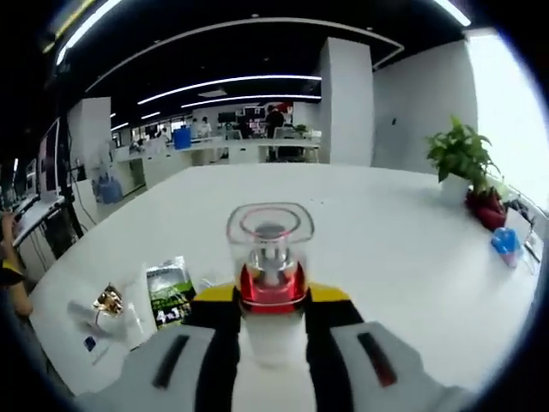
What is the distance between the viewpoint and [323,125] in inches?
101.57

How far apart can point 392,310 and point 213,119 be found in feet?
20.067

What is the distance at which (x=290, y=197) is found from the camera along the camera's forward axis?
54.1 centimetres

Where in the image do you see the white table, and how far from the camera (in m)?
(403,249), 0.286 m

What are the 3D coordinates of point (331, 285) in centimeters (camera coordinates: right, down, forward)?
(8.5, 11.6, 23.2)

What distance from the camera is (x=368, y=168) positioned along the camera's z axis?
0.960 m

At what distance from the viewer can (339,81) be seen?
1.988m

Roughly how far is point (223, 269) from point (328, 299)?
0.742ft

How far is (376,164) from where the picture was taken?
2.992 m

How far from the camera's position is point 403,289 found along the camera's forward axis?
19.9 cm

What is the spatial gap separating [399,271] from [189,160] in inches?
115.17

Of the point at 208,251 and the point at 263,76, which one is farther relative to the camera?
the point at 263,76

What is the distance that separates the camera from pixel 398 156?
232.6cm

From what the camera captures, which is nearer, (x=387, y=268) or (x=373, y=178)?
(x=387, y=268)

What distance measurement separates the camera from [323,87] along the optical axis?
234.5 centimetres

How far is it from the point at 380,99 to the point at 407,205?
10.637 feet

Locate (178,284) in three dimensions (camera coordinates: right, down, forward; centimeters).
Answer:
(-14.1, 12.0, 22.7)

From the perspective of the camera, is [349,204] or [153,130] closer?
[349,204]
